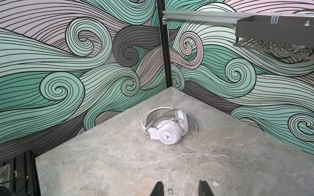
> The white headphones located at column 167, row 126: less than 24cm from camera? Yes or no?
No.
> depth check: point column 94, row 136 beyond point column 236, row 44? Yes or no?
Yes.
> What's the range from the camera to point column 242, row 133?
54.4cm.
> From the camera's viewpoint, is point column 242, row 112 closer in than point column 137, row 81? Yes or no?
Yes.
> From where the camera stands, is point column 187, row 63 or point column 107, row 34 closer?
Point column 107, row 34.
